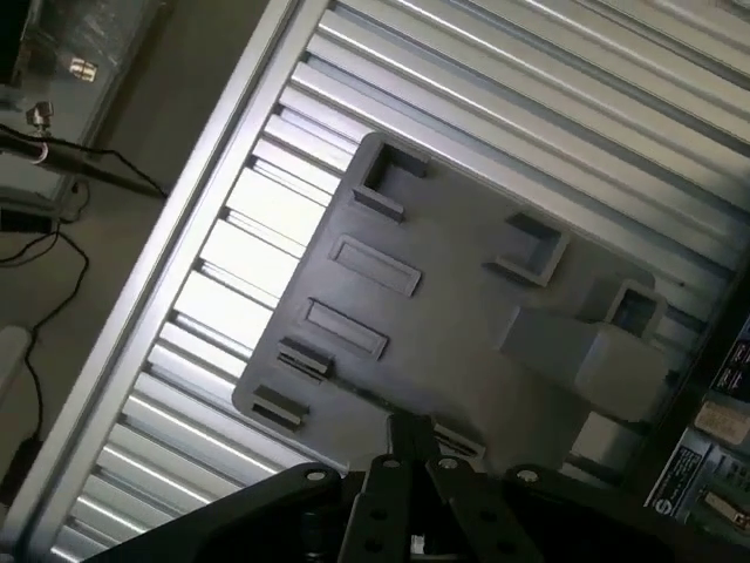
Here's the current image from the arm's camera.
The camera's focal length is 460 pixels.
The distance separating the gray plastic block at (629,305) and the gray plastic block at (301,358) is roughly 20.4 centimetres.
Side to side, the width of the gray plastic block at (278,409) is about 1.8 centimetres.
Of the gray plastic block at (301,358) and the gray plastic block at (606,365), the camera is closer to the gray plastic block at (606,365).
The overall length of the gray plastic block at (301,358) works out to 3.5 centimetres.
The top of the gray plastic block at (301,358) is 3.5 centimetres above the table.
